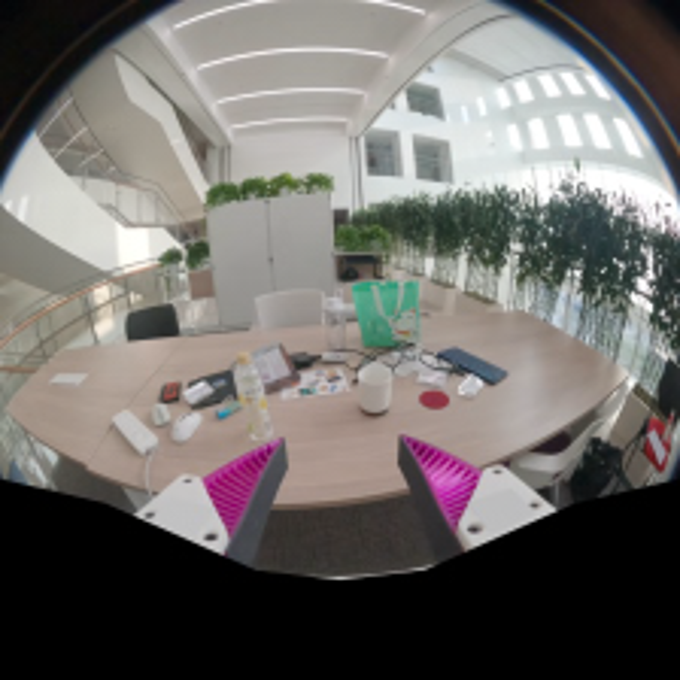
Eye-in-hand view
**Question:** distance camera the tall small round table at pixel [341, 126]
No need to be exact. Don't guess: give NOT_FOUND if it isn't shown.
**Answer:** NOT_FOUND

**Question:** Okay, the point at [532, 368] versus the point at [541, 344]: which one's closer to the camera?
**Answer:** the point at [532, 368]

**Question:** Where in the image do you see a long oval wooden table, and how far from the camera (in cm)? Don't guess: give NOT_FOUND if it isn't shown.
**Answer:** [320, 450], 57 cm

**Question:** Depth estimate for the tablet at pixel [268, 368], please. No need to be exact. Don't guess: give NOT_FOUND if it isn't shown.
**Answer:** 90 cm

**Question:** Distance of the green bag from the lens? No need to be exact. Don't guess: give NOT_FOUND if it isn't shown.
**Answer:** 102 cm

